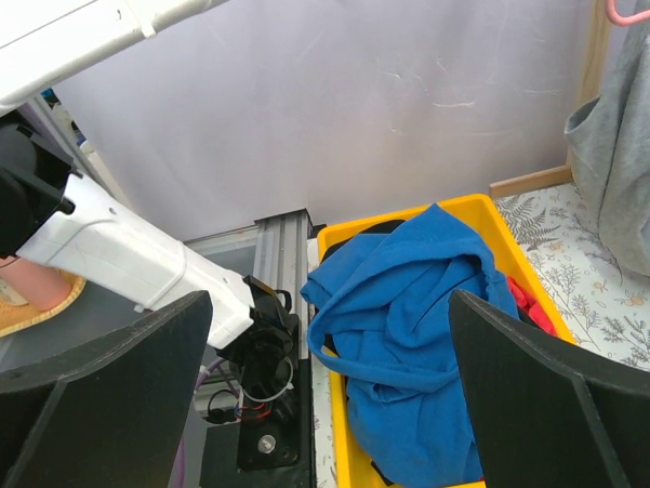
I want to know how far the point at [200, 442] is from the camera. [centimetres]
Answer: 49.5 centimetres
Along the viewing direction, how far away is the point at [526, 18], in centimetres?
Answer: 54.7 centimetres
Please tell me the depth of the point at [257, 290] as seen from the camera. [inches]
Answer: 17.7 inches
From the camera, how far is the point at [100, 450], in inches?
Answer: 3.1 inches
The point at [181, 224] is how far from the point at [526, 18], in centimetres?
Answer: 62.0 centimetres
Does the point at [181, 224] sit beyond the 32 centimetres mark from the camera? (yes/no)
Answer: yes
